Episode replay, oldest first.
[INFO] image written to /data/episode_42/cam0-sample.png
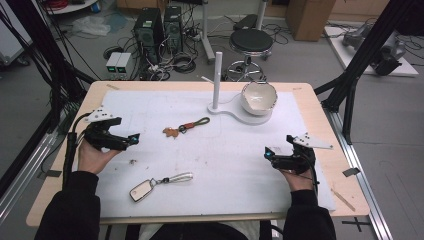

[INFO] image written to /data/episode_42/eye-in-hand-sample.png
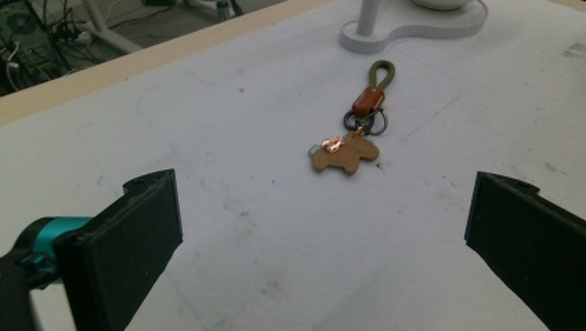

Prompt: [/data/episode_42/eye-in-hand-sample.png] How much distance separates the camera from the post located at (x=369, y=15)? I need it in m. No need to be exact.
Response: 0.34 metres

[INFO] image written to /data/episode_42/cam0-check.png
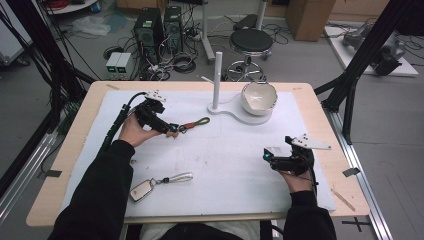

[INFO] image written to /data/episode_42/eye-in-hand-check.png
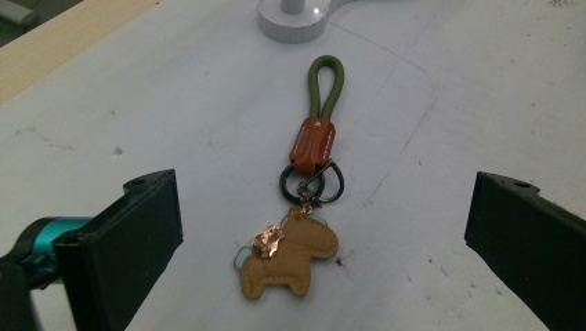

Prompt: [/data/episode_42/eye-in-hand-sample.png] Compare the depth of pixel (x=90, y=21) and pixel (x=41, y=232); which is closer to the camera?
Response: pixel (x=41, y=232)

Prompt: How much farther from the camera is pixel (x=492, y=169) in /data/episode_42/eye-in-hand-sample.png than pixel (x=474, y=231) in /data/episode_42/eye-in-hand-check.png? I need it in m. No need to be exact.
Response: 0.15 metres

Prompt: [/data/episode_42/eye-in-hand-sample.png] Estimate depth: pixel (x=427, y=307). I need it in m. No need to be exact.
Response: 0.18 metres

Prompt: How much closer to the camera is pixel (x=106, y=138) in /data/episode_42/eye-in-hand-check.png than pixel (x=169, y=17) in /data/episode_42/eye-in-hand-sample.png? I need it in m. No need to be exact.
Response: 1.56 metres

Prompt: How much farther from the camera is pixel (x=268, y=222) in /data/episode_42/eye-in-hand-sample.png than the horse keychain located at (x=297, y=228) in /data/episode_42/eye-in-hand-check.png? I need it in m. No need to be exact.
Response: 0.04 metres

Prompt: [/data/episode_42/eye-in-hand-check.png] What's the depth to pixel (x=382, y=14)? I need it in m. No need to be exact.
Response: 0.27 metres

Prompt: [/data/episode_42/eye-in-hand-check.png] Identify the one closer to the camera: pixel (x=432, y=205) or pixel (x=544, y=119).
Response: pixel (x=432, y=205)

